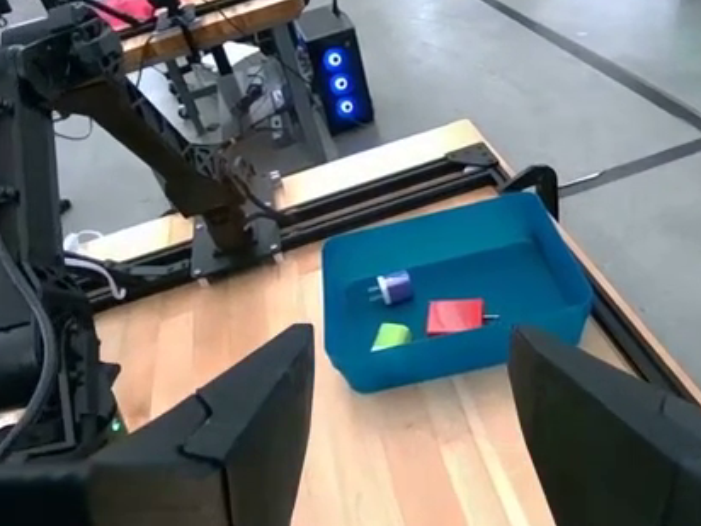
Report the depth value at the spot at x=63, y=485. [m] Format: JSON
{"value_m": 0.04}

Please compute the straight-line distance between the spot at x=562, y=60 and the spot at x=359, y=239. [m] Format: JSON
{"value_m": 2.54}

Is the spot at x=359, y=239 nearer the camera than the spot at x=524, y=91, or is it the reverse? Format: JSON
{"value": "spot at x=359, y=239"}

The spot at x=245, y=109 is how far from the camera in m? Format: JSON
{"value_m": 2.76}

Estimate the camera's range to the spot at x=565, y=148. [m] Format: JSON
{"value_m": 2.19}

Which is farther out, the spot at x=562, y=60 or the spot at x=482, y=217? Format: JSON
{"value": "spot at x=562, y=60"}

distance the spot at x=565, y=148 and the spot at x=524, y=91
[m] Format: JSON
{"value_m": 0.55}

